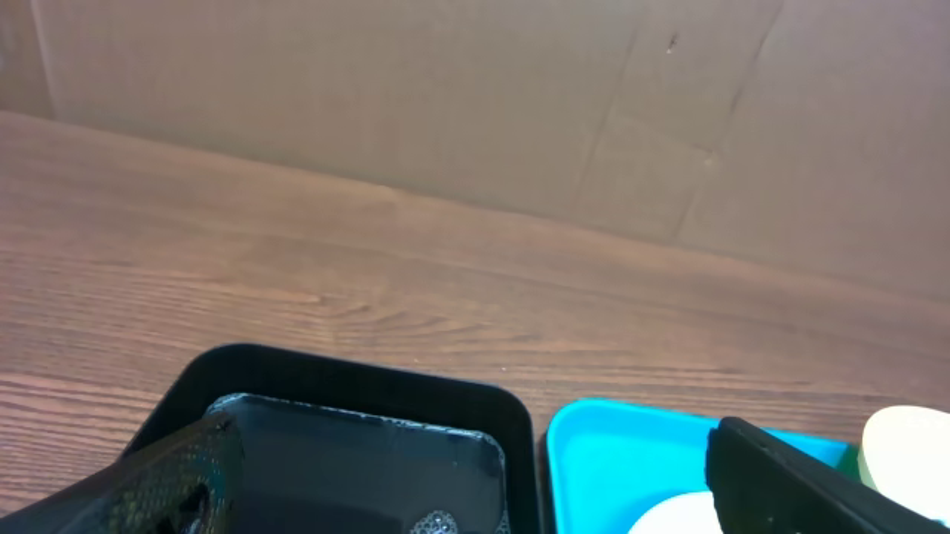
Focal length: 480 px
- forward TCP travel left to the blue plate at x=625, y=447: 6.5 inches
- the blue plate side-to-side offset from the gripper axis: Right: 3.9 inches
- TCP vertical move in camera frame for the blue plate: Down
